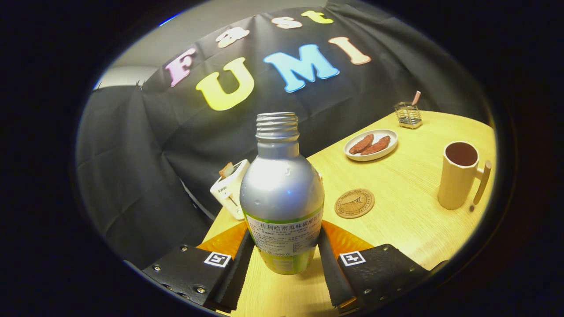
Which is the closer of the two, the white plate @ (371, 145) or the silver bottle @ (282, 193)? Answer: The silver bottle is closest.
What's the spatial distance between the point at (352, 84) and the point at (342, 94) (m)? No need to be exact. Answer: Straight line: 0.11 m.
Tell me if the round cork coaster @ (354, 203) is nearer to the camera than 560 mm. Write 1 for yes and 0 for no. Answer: 1
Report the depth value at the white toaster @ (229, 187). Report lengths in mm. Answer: About 390 mm.
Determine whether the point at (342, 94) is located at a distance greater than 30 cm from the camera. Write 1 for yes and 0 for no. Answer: 1
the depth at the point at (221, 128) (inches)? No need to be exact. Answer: That's 26 in.
